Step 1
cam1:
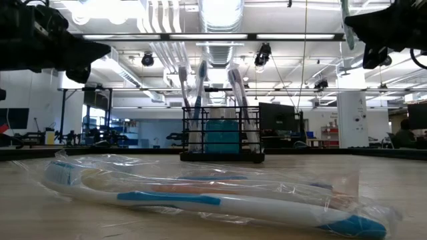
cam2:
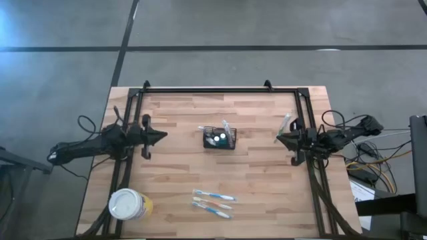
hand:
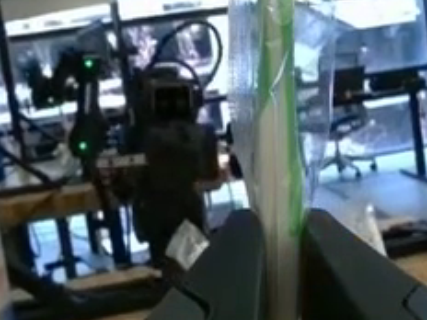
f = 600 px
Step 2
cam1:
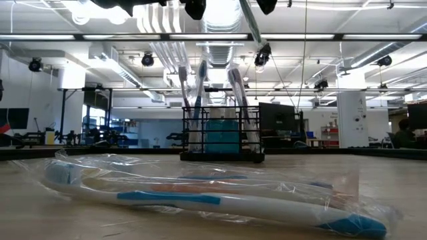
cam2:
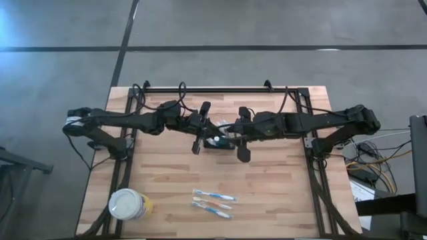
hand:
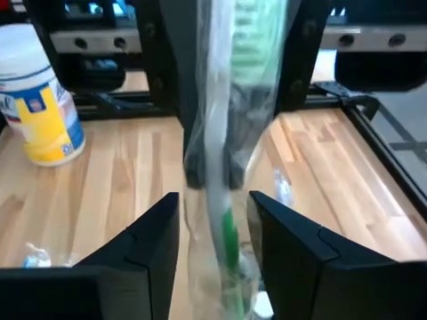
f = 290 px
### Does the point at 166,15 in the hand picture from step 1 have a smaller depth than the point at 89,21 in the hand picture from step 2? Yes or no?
No

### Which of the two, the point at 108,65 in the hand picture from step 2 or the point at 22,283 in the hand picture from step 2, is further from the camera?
point at 108,65 in the hand picture from step 2

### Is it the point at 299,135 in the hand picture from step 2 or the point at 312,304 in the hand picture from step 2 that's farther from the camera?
point at 299,135 in the hand picture from step 2

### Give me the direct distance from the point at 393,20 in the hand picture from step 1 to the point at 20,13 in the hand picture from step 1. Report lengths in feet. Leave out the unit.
9.8

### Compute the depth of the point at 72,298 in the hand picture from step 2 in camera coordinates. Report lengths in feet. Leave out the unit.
0.1

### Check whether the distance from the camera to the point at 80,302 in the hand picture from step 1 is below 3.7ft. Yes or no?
Yes

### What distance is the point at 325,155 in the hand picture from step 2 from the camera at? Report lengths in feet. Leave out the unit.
1.8

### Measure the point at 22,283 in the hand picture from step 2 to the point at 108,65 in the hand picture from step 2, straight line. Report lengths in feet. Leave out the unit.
0.4

